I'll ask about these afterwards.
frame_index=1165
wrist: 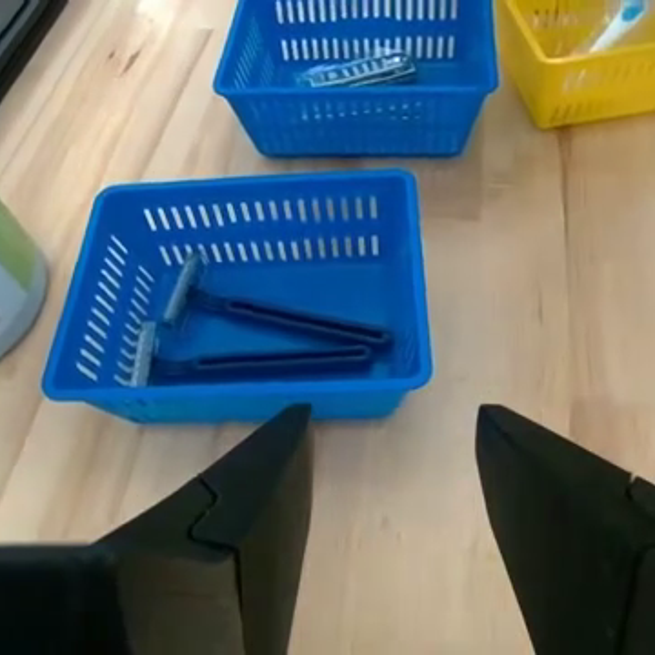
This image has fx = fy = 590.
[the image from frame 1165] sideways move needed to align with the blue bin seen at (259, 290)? left: 0.056 metres
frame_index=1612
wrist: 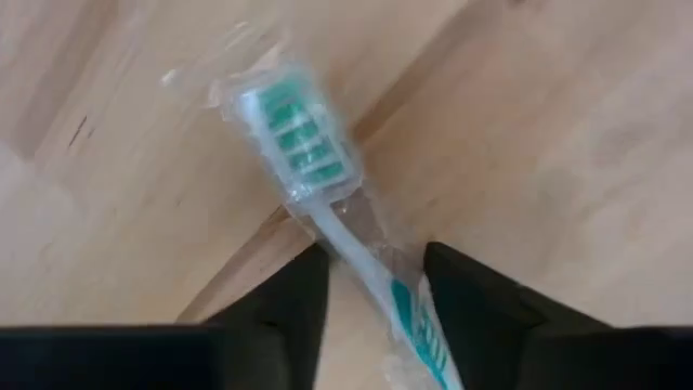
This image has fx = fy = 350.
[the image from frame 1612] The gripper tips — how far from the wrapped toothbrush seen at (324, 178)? 0.034 metres
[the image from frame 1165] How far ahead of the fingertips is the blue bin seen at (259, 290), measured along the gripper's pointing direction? 0.205 metres
